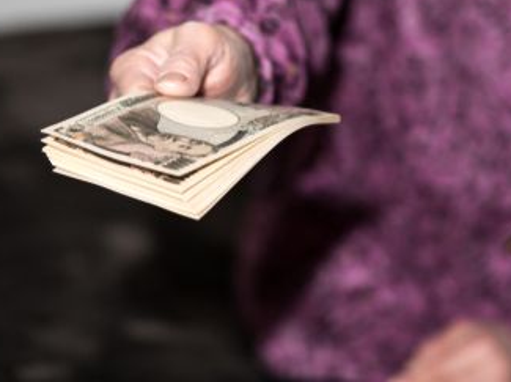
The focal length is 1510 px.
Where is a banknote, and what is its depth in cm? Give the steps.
Pixel: (178, 129)
Edge pixels: (46, 132), (335, 120)
Apparent span = sqrt((335 - 46)**2 + (132 - 120)**2) = 289 px
True span ~ 14.3 cm
Distance from the camera = focal length * true span / apparent span = 1510 * 14.3 / 289 = 74.7 cm
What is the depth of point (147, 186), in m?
0.720
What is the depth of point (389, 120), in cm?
100.3
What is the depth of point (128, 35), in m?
0.861
